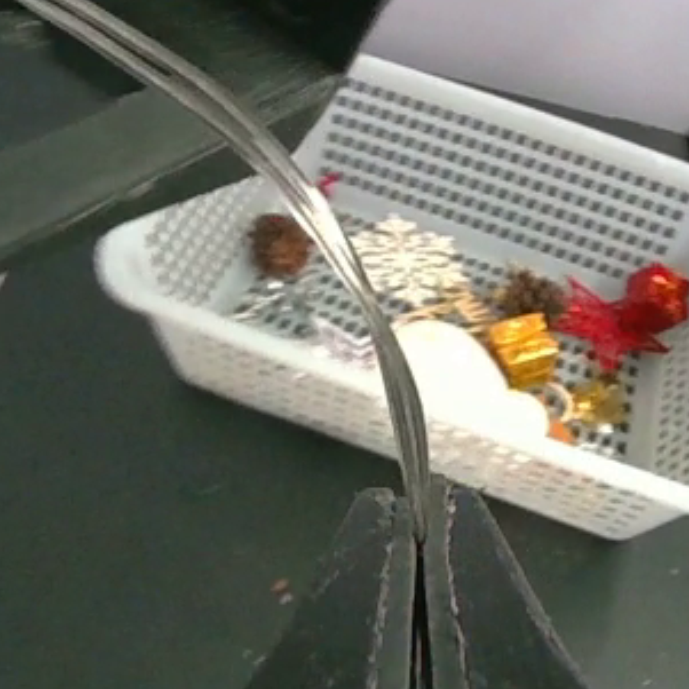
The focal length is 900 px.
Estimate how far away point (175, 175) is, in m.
0.11
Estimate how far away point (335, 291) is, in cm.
58.6
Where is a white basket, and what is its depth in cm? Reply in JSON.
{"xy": [541, 193], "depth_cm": 62.2}
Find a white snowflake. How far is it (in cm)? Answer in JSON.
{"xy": [413, 266], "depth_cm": 61.2}
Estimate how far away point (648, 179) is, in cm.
59.9
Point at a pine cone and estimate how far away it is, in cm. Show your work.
Location: (275, 239)
Opposite edges: (280, 216), (280, 278)
Size in the image = 278 - 216 = 62 px
Actual size: about 3.9 cm
Distance = focal length * actual size / size in the image = 900 * 3.9 / 62 = 56.6 cm
